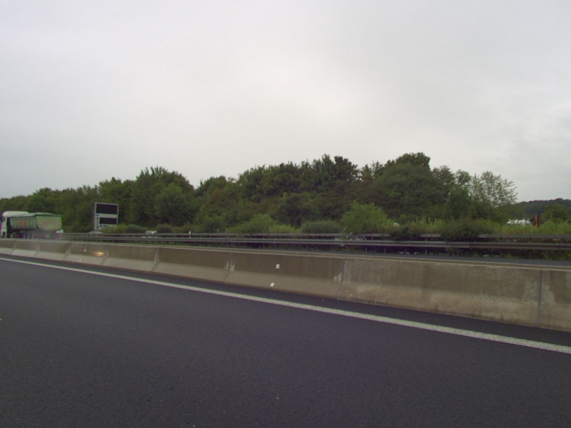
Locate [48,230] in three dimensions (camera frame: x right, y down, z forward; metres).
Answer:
(-23.99, 1.66, 43.65)

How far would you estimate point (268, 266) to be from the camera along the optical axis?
974 centimetres

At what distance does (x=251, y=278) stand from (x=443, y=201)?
48.6m

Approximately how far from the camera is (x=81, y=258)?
663 inches

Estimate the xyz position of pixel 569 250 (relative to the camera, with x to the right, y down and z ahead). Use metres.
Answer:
(12.80, 1.60, 18.55)

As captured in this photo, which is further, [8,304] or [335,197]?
[335,197]

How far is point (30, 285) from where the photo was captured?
36.4 feet

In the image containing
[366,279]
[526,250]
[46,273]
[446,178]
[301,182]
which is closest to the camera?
[366,279]

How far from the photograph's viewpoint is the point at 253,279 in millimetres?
9943

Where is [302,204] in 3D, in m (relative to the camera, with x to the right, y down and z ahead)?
(2.50, -1.32, 59.64)

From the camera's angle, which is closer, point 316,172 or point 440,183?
point 440,183

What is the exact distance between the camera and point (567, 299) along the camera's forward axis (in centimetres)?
565

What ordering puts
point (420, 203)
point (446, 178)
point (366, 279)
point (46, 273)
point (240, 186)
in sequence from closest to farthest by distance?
point (366, 279) → point (46, 273) → point (420, 203) → point (446, 178) → point (240, 186)

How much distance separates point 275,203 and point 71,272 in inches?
2090

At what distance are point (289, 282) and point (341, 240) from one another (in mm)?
18789

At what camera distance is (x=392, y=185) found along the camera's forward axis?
54343 mm

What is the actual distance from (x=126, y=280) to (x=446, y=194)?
163ft

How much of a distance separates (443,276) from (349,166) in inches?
2347

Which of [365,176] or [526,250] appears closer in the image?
[526,250]

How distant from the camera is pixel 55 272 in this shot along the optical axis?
14203 mm

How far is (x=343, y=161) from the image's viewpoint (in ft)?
208

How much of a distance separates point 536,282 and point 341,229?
925 inches

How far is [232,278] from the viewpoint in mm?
10544
